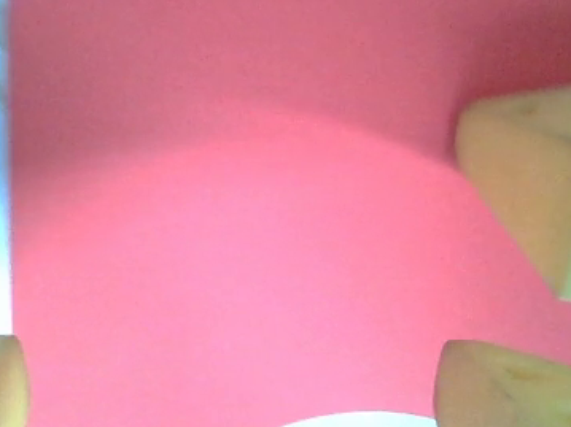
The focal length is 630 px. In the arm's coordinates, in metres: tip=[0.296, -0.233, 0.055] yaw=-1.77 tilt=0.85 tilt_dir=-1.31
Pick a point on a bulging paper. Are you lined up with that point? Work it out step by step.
Bulging paper: at (237, 121)
Where the gripper would land if it went straight down: (78, 296)
Gap right in the picture ≈ 0.038 m
Gap up in the picture ≈ 0.033 m
Picture right, in the arm's axes = (cos(yaw), sin(yaw)) = (cos(-1.77), sin(-1.77)) = (-0.198, -0.980)
Picture up, in the arm's axes = (-sin(yaw), cos(yaw)) = (0.980, -0.198)
Move = gap right × picture right + gap up × picture up = 0.038 × (-0.198, -0.980) + 0.033 × (0.980, -0.198) = (0.025, -0.044) m
Goal = tip + move = (0.296, -0.233) + (0.025, -0.044) = (0.321, -0.277) m
Length of the move = √(0.025² + (-0.044)²) = 0.051 m
Lined up (within 0.02 m)? 0.051 ≥ 0.02, so no
